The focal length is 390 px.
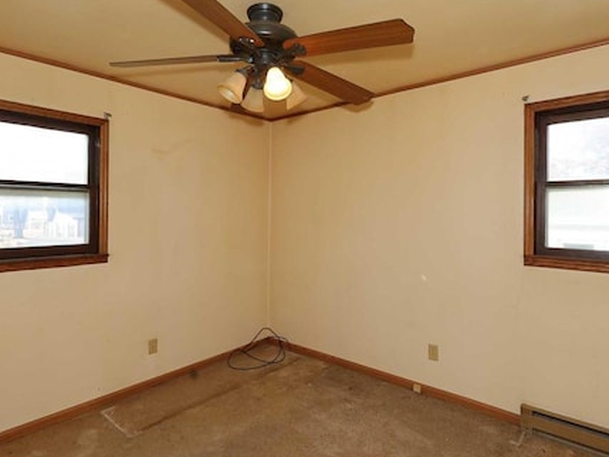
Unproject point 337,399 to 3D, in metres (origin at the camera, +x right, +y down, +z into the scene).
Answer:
(0.25, 1.29, 2.97)

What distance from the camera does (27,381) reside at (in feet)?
8.32

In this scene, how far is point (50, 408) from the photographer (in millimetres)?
2630

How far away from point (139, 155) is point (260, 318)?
2.02m

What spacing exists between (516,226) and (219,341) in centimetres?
270

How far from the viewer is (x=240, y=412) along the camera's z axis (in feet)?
9.12

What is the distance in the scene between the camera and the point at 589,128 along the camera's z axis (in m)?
2.34

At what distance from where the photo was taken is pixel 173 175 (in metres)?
3.25

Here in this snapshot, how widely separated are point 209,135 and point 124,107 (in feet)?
2.54

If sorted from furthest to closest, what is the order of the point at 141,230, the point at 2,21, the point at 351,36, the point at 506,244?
the point at 141,230 > the point at 506,244 > the point at 2,21 > the point at 351,36

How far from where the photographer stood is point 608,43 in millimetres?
2188

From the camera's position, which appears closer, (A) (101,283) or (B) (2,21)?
(B) (2,21)

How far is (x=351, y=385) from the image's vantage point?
3.20m

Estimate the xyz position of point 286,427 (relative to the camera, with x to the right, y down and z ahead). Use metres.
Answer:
(-0.12, 1.31, 2.60)

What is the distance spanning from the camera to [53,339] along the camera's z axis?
2.64 metres

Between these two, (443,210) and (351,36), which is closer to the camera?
(351,36)

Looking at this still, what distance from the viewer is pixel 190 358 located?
3452mm

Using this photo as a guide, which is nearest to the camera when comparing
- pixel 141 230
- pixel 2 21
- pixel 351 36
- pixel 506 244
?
pixel 351 36

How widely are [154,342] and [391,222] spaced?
2.17 meters

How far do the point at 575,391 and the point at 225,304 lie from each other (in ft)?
9.11

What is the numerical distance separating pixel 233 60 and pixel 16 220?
190 centimetres

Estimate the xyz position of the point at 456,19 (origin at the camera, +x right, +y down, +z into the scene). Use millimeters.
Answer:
(803, -1106, 1982)
